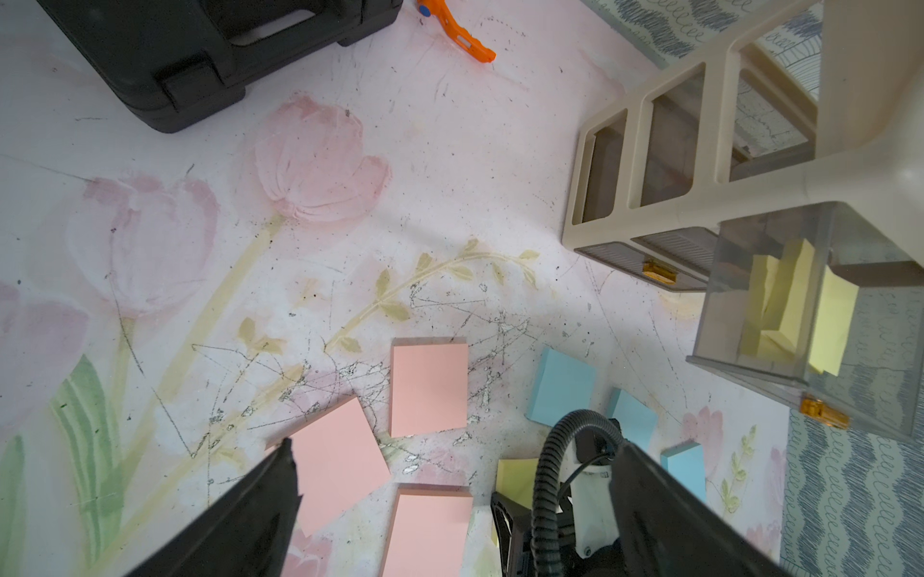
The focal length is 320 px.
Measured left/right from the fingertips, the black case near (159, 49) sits 18 cm to the left.
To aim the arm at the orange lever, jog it 0 cm to the left and 15 cm up.
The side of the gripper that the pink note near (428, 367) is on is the left.
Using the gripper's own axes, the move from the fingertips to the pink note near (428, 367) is 3 cm to the left, 12 cm down and 18 cm forward.
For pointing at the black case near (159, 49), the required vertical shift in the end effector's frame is up.
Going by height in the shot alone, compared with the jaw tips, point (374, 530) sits lower.
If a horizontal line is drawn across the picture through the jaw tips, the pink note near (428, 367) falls above it.
